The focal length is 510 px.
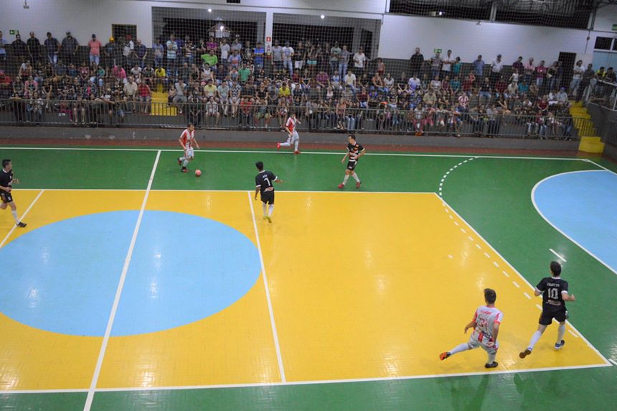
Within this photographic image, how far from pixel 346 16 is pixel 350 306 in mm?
19654

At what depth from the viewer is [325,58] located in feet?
85.9

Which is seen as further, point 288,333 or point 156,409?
point 288,333

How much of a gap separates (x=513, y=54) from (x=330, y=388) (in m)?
25.7

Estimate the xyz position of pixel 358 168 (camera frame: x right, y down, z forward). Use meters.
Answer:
(1.83, -1.35, 18.84)

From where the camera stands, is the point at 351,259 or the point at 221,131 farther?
the point at 221,131

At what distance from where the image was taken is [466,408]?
768 centimetres

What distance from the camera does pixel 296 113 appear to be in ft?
73.5

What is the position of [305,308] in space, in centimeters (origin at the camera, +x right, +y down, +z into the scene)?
(-5, 199, 987)

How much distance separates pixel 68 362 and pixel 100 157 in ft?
38.1

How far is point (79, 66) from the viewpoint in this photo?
24.1 m

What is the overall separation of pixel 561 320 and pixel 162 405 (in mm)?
6612

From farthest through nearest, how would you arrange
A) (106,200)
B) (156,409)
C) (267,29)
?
1. (267,29)
2. (106,200)
3. (156,409)

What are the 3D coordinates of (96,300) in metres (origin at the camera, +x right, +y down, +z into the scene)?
(-4.05, 1.81, 9.67)

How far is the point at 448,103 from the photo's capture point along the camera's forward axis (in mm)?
24976

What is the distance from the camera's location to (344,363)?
8470 millimetres

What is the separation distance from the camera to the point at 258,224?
13.4 m

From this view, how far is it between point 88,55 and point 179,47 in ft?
14.2

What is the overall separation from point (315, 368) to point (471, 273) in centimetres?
505

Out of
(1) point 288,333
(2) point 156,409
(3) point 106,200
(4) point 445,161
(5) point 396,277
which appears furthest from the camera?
(4) point 445,161

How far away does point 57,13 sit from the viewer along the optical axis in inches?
939

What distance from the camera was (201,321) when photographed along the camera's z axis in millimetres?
9255

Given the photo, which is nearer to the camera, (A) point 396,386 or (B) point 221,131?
(A) point 396,386
